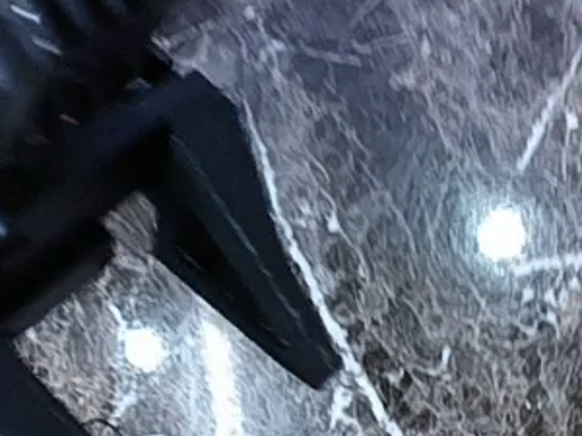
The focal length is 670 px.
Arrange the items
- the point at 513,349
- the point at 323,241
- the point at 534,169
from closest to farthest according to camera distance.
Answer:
1. the point at 513,349
2. the point at 534,169
3. the point at 323,241

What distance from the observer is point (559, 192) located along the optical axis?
0.32 meters

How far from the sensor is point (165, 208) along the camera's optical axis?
0.18m

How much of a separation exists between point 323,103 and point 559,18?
0.495 ft

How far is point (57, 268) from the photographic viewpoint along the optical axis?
0.17 meters

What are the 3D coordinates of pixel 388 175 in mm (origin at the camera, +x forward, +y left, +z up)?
(354, -53, 23)

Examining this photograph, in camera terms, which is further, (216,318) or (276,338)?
(216,318)

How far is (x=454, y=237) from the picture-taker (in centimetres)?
32.6

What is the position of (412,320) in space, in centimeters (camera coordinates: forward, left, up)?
(31.5, -5.9, -5.0)

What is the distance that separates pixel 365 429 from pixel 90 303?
18.5cm

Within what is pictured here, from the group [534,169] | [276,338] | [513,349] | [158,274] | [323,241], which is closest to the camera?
[276,338]

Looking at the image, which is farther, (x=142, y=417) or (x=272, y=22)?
(x=272, y=22)

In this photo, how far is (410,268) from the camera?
0.33 metres

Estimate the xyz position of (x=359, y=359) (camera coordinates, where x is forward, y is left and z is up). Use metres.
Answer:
(0.316, -0.033, -0.069)

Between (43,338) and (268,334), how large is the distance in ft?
0.86

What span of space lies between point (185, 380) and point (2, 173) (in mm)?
225

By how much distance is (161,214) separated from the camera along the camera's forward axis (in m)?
0.18

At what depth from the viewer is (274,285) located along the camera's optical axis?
0.16 metres

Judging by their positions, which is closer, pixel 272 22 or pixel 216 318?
pixel 216 318

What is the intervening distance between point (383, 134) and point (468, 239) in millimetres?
81

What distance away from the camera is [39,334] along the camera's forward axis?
1.287 feet

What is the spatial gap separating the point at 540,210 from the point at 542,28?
11.8cm

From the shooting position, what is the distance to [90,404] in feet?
1.18
